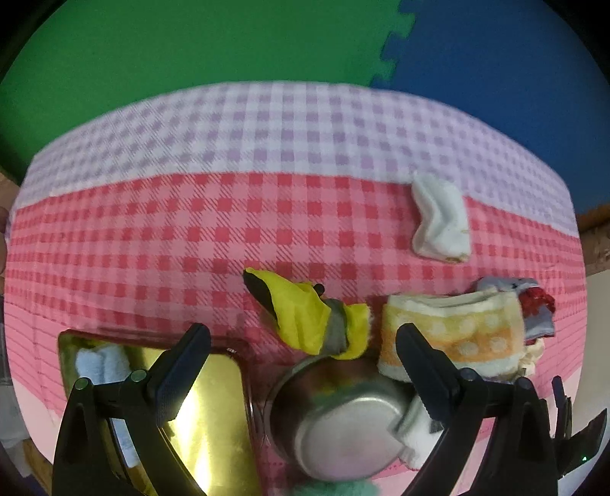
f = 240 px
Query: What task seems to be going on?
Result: A robot with black grippers seems to be sorting or tidying small cloth items.
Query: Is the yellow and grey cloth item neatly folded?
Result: No, it is lying crumpled on the checked cloth.
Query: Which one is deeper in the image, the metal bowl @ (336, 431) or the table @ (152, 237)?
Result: table
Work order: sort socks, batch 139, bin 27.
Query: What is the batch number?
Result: Batch 139
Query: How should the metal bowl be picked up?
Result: Grip it firmly by the rim.
